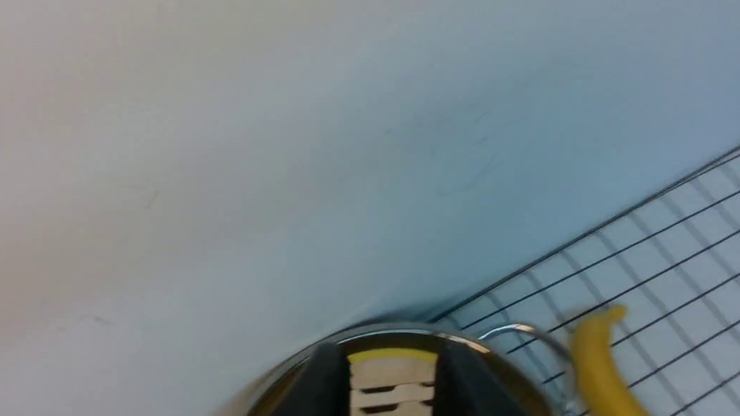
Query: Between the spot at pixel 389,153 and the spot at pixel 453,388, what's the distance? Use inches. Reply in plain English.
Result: The spot at pixel 389,153 and the spot at pixel 453,388 sit about 10 in from each other.
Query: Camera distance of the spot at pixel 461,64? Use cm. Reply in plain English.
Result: The camera sees the spot at pixel 461,64 at a depth of 32 cm.
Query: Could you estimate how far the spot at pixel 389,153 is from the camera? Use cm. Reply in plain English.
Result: In this image, the depth of the spot at pixel 389,153 is roughly 36 cm.
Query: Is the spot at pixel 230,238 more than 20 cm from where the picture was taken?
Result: Yes.
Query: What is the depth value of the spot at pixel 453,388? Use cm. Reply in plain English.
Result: The spot at pixel 453,388 sits 10 cm from the camera.
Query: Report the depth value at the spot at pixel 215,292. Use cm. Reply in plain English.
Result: The depth of the spot at pixel 215,292 is 37 cm.
